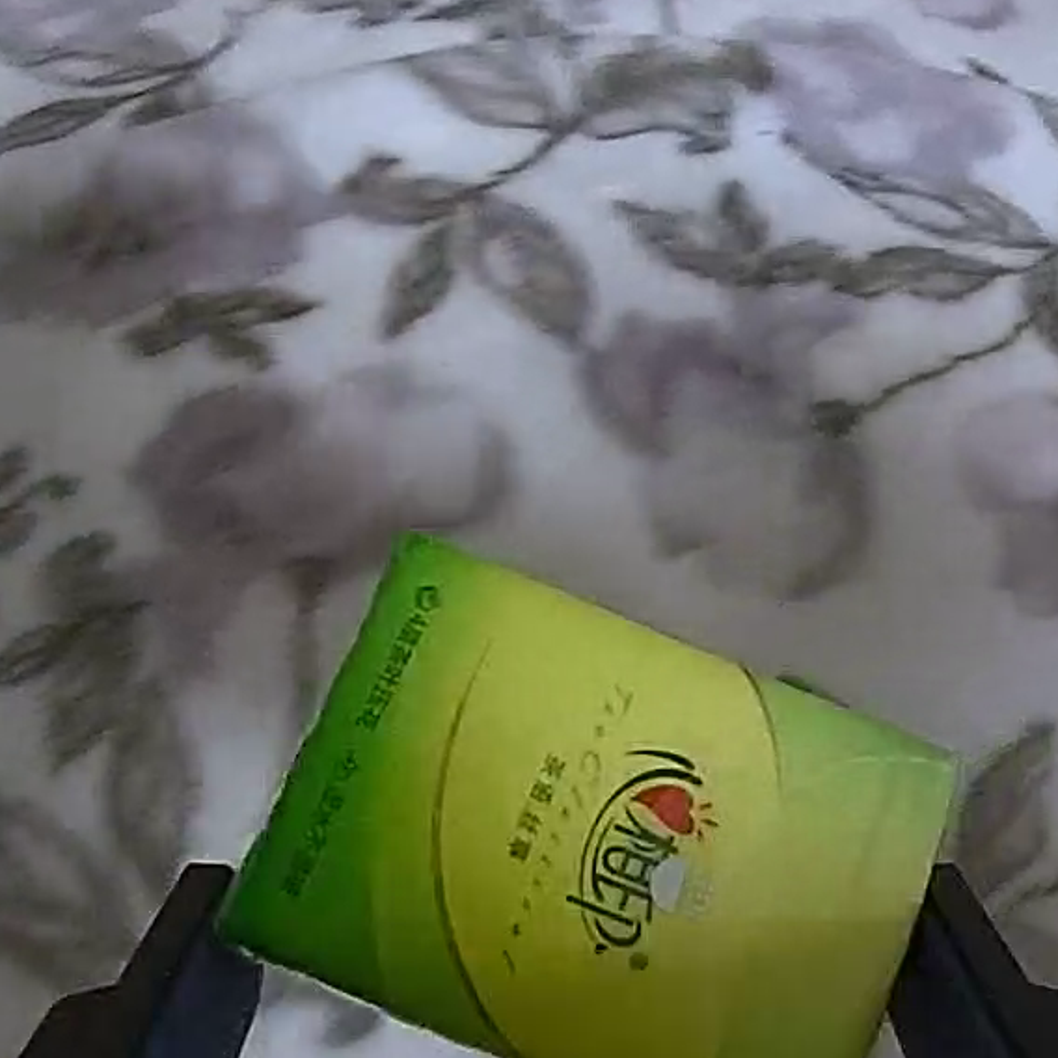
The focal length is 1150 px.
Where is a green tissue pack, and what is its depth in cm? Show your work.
Pixel: (591, 852)
Endpoints: (309, 734), (894, 973)
Apparent span = sqrt((894 - 309)**2 + (973 - 734)**2) = 632 px
Physical span ~ 6.2 cm
Depth = focal length * physical span / apparent span = 1150 * 6.2 / 632 = 11.3 cm
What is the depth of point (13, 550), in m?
0.197
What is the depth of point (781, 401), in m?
0.217
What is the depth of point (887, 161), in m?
0.240
